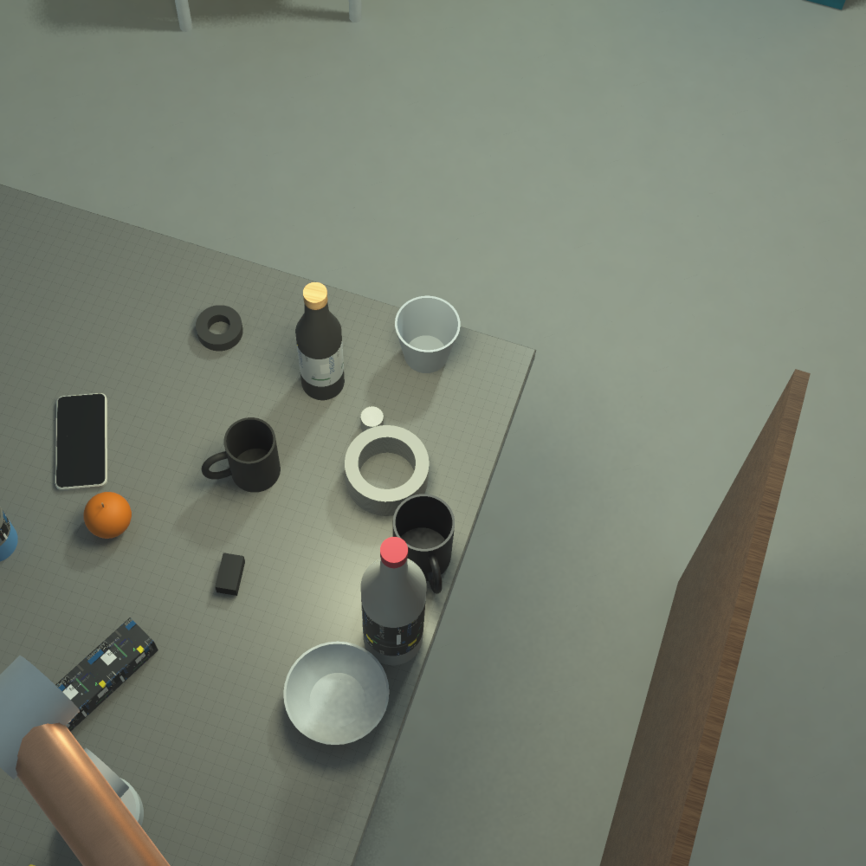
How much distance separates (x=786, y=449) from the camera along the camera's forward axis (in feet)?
5.665

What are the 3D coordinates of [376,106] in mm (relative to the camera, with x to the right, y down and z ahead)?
(-124, -711, 2968)

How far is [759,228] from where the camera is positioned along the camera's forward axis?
9.369 feet

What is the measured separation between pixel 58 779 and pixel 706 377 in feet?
6.157

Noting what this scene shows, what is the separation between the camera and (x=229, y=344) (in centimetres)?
190.7

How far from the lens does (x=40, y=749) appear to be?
1.058 metres

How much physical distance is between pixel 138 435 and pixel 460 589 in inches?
32.32

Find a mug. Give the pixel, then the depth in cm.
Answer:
(426, 532), 179.9 cm

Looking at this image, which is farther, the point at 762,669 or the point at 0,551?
the point at 762,669

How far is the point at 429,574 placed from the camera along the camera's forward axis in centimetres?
174.4

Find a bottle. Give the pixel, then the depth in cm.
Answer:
[319,345], 175.7 cm

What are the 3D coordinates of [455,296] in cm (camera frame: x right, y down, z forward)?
(4.5, -27.6, 275.8)

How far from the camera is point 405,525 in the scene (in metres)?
1.774

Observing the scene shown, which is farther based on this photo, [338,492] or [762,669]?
[762,669]

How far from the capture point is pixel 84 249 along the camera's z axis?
1.984 metres

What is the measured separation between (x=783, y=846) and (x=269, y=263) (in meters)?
1.475

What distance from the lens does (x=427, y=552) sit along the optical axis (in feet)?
5.516

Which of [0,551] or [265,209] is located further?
[265,209]

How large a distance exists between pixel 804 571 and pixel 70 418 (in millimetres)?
1381
